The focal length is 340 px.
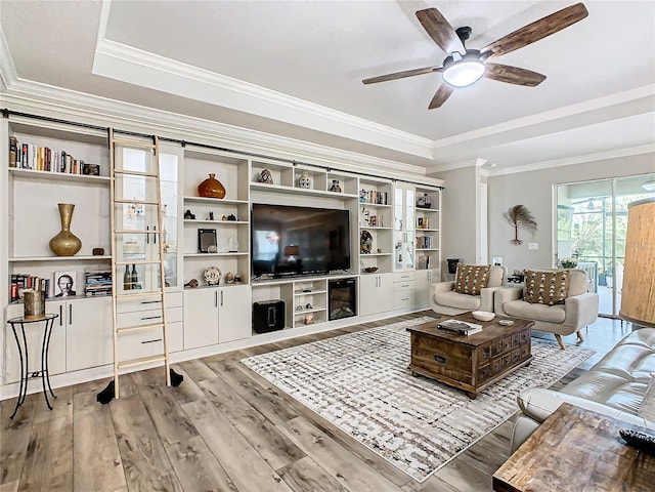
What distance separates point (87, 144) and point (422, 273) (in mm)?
5122

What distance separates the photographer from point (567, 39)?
281 centimetres

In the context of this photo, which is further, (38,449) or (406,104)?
(406,104)

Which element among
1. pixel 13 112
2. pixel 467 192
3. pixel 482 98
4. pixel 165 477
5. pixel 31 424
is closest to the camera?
pixel 165 477

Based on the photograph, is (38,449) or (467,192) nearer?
(38,449)

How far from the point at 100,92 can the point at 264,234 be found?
7.04 ft

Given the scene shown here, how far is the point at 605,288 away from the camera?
556cm

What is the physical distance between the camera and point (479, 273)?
5.04 metres

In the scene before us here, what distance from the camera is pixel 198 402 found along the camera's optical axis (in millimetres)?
2703

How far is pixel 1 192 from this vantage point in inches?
109

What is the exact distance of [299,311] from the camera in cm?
468

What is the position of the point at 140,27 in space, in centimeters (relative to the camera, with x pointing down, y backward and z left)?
(-165, -259, 141)

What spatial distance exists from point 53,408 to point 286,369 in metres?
1.84

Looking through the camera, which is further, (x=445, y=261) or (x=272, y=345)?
(x=445, y=261)

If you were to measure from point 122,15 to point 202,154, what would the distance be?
62.6 inches

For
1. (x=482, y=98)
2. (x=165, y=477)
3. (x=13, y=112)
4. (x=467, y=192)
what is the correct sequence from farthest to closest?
(x=467, y=192) > (x=482, y=98) > (x=13, y=112) > (x=165, y=477)

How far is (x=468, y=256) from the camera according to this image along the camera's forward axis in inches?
238

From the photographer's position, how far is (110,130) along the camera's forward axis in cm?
322

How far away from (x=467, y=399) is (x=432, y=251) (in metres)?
4.05

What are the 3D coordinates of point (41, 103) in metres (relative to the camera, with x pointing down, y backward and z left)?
(-1.24, -2.98, 2.49)

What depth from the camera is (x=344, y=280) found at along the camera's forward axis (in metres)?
5.04

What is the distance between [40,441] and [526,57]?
480 centimetres

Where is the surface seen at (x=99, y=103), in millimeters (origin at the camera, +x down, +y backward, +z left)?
(-1330, -3191, 2121)
